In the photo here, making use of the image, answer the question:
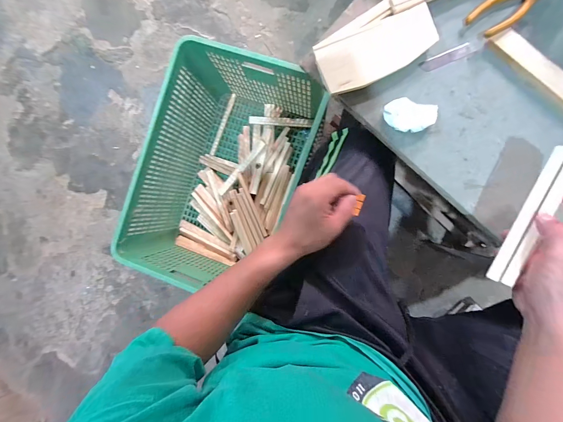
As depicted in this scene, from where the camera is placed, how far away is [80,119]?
0.986 m

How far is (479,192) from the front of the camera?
0.418 m

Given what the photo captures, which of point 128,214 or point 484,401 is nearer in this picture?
point 484,401

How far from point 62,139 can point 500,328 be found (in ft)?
4.589

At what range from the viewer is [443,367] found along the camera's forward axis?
0.408m

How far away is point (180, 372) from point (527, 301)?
417 mm

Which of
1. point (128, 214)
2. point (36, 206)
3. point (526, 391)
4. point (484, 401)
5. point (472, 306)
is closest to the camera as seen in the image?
point (526, 391)

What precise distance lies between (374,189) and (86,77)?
113.5 centimetres

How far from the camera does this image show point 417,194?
76.9 centimetres

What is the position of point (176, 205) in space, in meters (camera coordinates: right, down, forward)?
(-0.361, -0.019, 0.891)

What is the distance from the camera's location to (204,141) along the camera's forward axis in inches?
35.97

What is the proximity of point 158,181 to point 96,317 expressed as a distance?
717 millimetres

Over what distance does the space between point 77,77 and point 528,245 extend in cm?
137.0

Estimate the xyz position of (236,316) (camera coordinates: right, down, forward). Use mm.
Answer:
(-62, 147, 358)

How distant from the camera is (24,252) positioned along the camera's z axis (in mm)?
1043

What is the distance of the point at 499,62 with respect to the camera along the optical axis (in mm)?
410

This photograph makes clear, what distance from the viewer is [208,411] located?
0.610 feet

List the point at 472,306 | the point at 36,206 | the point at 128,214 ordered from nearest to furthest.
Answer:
1. the point at 128,214
2. the point at 472,306
3. the point at 36,206

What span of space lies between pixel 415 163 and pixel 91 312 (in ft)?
4.134

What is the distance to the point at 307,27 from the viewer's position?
923mm

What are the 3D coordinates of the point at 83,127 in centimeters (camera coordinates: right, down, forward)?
(-75.3, -31.6, 98.1)

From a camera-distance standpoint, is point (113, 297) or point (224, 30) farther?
point (113, 297)
